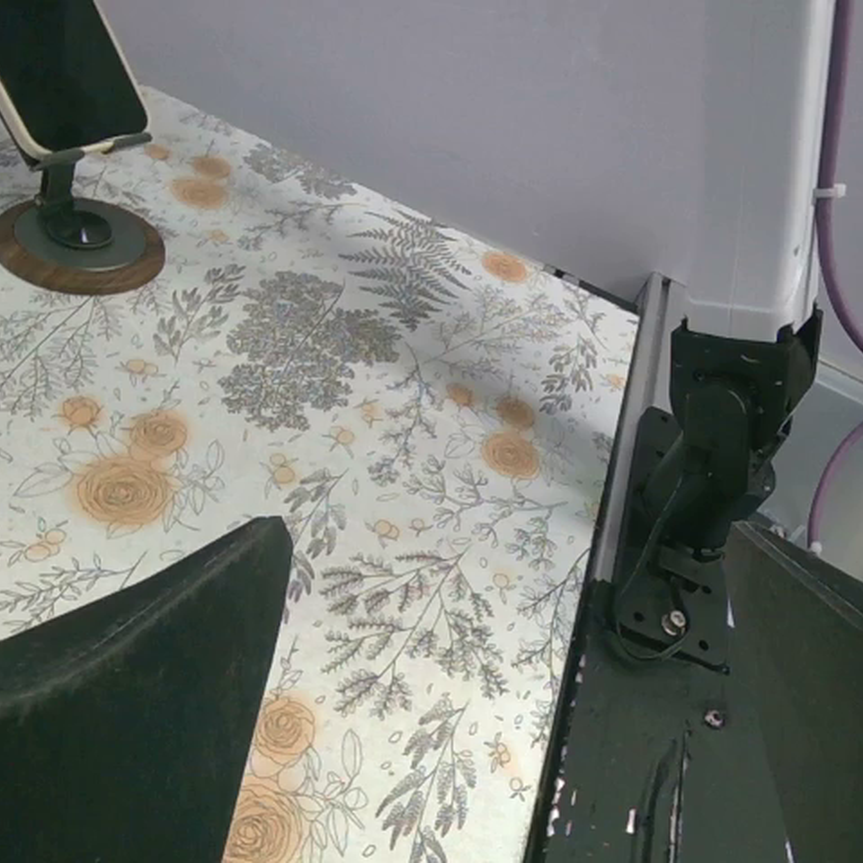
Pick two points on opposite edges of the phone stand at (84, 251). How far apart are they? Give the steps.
Real size ≈ 7.5 cm
Edge pixels: (34, 200), (123, 291)
Apparent size = √((123 - 34)² + (291 - 200)²) = 127 px
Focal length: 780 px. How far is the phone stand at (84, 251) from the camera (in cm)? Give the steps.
Depth = focal length · real size / apparent size = 780 · 7.5 / 127 = 46.1 cm
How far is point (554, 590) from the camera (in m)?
0.428
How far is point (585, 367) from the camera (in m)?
0.587
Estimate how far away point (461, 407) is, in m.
0.504
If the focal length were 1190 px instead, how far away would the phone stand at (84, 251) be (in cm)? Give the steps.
Depth = focal length · real size / apparent size = 1190 · 7.5 / 127 = 70.3 cm
